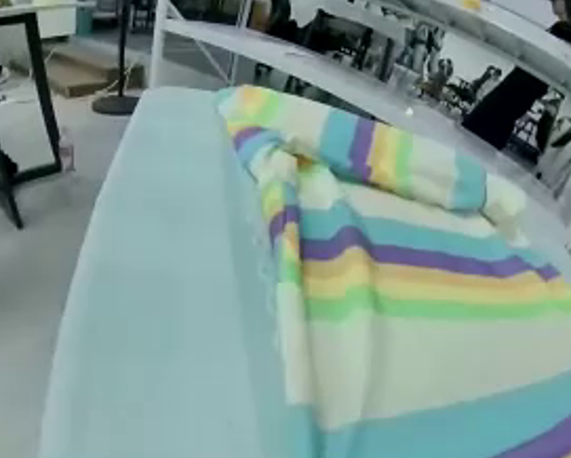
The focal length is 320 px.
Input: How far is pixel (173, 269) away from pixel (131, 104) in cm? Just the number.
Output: 244.5
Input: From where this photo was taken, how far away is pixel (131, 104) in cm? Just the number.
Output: 218.5
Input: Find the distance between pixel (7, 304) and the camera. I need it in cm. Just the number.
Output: 77.2
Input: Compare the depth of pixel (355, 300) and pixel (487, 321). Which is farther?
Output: pixel (487, 321)
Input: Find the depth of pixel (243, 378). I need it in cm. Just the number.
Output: 12.7
